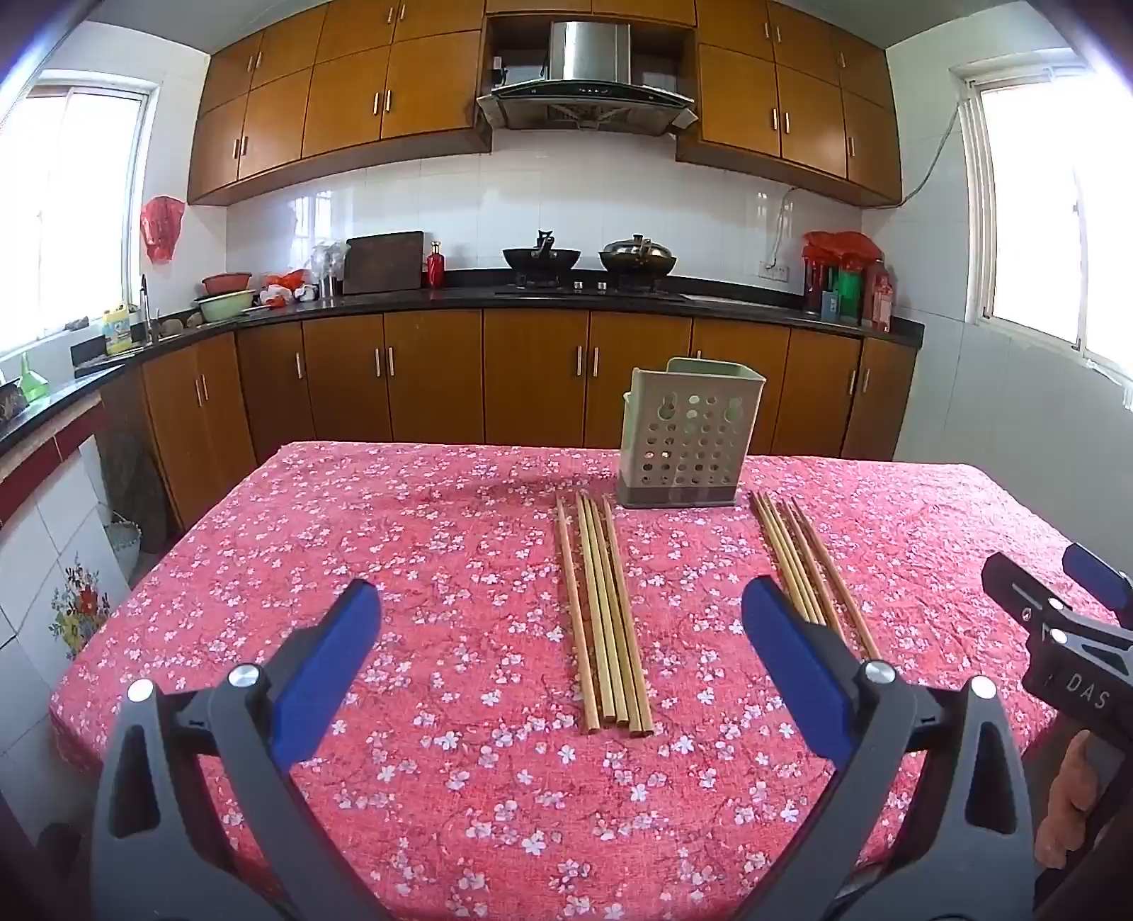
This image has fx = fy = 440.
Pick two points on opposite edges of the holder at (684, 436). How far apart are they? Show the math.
Actual span ≈ 15.8 cm
Edges: (685, 507), (697, 359)
Span in pixels = sqrt((697 - 685)^2 + (507 - 359)^2) = 148 px
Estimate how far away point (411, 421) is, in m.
1.638
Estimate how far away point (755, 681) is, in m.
0.239
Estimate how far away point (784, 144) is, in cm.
133.2
